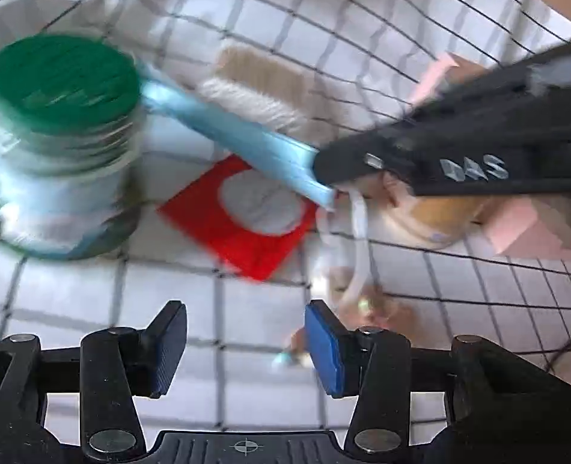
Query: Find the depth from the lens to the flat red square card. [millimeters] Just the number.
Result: 245
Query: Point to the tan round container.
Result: (x=434, y=219)
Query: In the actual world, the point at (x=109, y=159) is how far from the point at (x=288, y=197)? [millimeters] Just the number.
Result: 143
